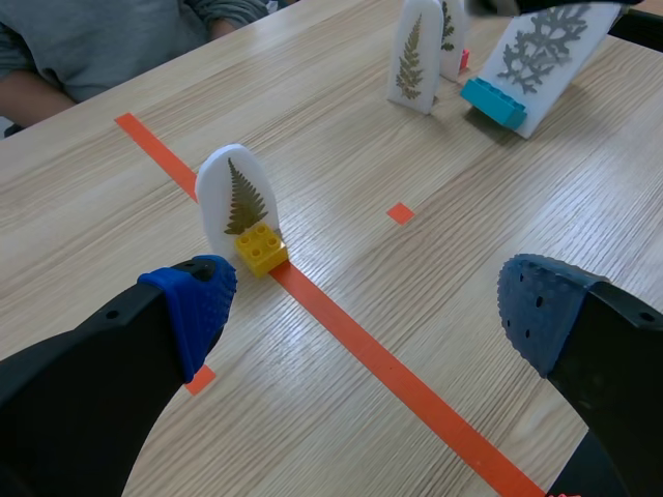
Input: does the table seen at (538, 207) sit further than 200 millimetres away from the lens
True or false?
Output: True.
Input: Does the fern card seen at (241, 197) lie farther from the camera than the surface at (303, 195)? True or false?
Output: False.
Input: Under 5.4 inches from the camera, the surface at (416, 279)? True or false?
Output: False.
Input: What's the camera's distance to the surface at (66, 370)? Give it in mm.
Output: 67 millimetres.
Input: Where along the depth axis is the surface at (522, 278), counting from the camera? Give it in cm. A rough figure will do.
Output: 11 centimetres.
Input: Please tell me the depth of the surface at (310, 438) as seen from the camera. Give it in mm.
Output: 266 millimetres.
